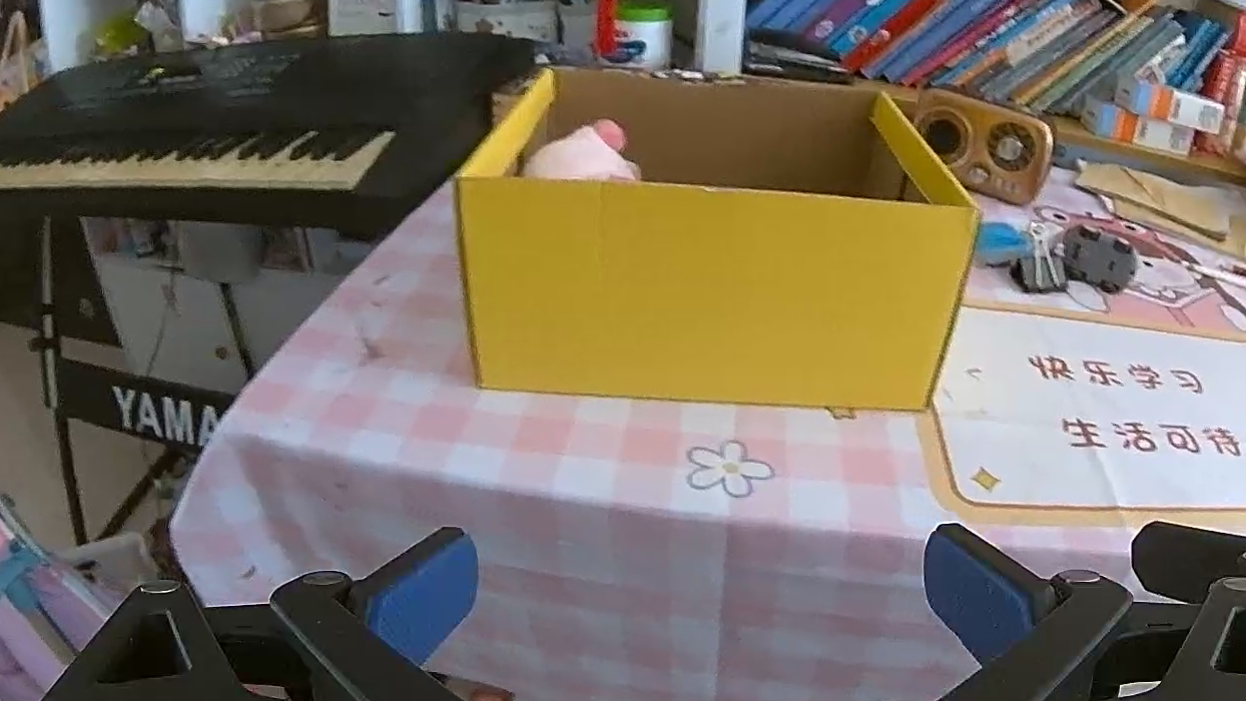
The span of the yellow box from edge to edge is 24 cm.
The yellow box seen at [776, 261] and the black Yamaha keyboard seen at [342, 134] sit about 53 cm from each other.
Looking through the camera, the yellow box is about 33 cm away.
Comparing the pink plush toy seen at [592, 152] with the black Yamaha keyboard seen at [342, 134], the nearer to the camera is the pink plush toy.
